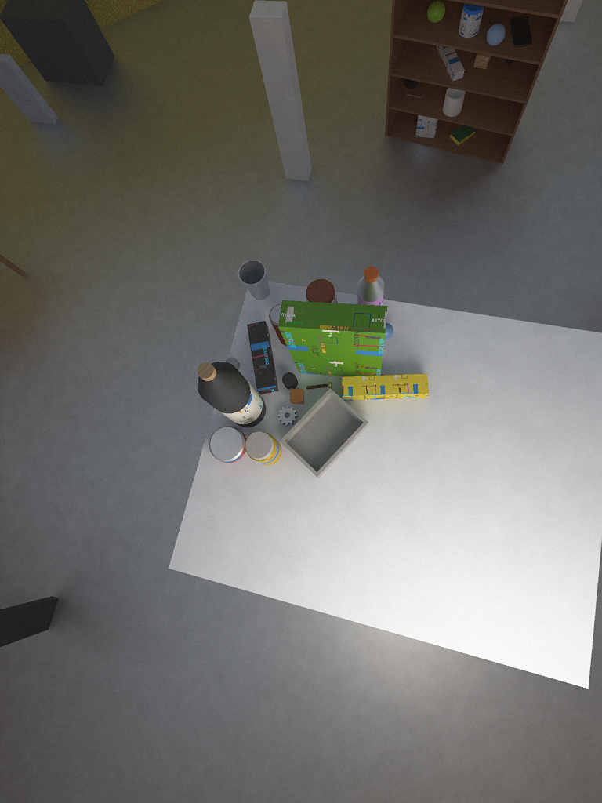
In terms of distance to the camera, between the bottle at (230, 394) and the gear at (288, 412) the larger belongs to the gear.
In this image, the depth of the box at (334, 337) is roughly 0.857 meters.
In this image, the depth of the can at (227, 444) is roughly 1.055 meters.
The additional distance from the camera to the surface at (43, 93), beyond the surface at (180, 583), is 0.805 meters.
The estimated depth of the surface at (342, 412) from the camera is 1.069 meters.
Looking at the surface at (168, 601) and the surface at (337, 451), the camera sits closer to the surface at (337, 451).
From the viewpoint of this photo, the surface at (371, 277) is 0.944 meters away.
